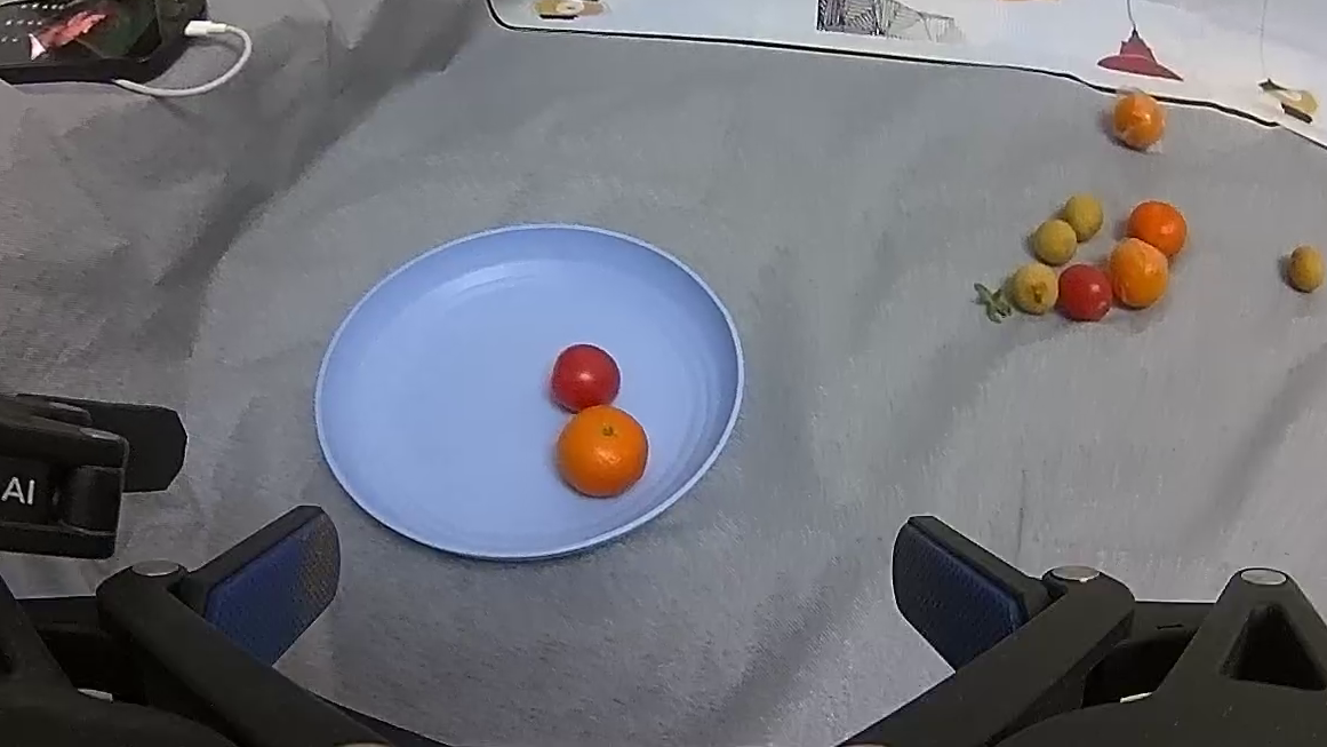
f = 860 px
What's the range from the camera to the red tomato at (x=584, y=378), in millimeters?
Somewhere near 390 mm.
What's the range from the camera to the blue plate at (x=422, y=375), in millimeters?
Somewhere near 417 mm.
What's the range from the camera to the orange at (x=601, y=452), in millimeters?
Somewhere near 354 mm.
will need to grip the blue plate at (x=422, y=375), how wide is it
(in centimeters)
Probably around 20 cm.
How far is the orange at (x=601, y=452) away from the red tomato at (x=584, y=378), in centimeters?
roughly 5 cm
